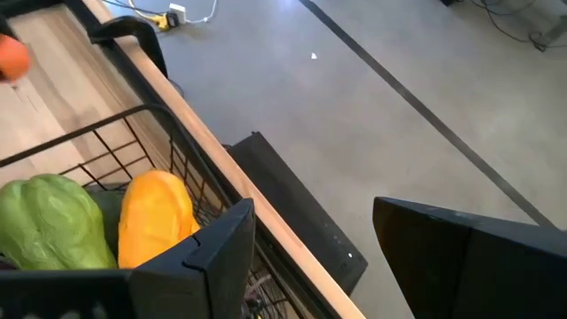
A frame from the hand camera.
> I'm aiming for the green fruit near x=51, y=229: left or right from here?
Left!
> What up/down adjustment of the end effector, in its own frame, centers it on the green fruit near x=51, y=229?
Move the gripper 57 millimeters down.
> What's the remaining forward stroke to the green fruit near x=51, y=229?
That'd be 69 millimeters.
